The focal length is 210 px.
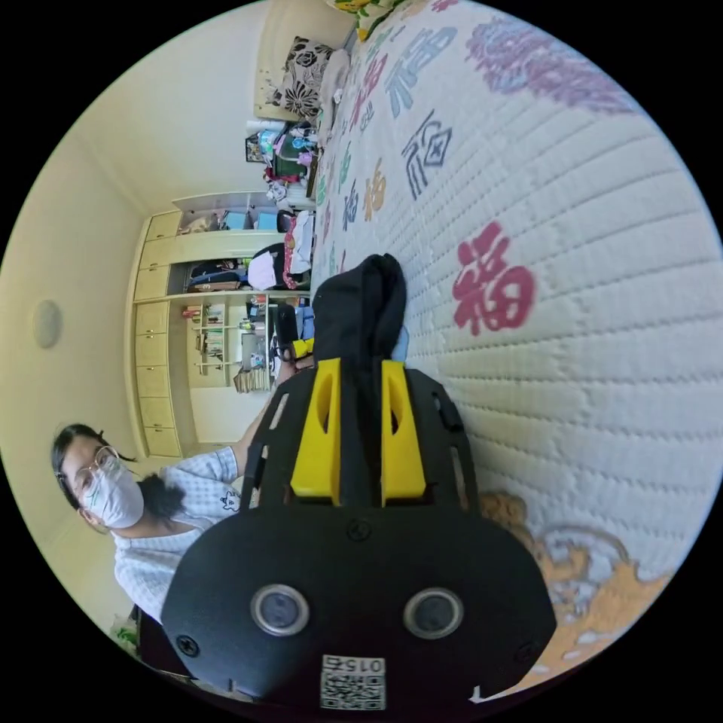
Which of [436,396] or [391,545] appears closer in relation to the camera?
[391,545]

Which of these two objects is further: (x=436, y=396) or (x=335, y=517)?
(x=436, y=396)

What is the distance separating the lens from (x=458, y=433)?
7.6 centimetres

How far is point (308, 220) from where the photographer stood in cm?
115.6

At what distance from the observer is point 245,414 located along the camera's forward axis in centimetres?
242.7

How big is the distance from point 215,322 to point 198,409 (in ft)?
3.785

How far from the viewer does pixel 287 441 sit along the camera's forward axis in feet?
0.236

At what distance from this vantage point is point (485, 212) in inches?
2.39

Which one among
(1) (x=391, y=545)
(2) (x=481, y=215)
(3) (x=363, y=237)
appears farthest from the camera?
(3) (x=363, y=237)

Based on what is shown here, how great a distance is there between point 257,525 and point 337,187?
494 millimetres

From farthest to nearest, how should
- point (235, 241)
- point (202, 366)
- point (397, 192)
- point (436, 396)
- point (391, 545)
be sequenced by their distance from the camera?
point (202, 366) > point (235, 241) > point (397, 192) > point (436, 396) > point (391, 545)

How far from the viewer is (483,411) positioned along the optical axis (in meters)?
0.073

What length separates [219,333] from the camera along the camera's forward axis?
7.327 ft

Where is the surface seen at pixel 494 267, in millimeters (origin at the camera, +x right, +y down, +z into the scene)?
(47, -36, 63)

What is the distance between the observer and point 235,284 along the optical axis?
6.160 feet

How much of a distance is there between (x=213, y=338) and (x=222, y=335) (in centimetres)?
13.0

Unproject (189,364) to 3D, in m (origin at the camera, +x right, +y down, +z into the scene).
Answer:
(-2.241, -0.031, 2.167)

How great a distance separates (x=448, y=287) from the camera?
3.50 inches

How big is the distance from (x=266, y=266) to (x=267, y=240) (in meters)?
0.712

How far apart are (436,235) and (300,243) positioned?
1.340 m

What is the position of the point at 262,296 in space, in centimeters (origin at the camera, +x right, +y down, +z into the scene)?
(-108.8, -75.0, 204.2)

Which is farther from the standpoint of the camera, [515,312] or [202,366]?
[202,366]

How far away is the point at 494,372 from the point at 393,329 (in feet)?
0.252
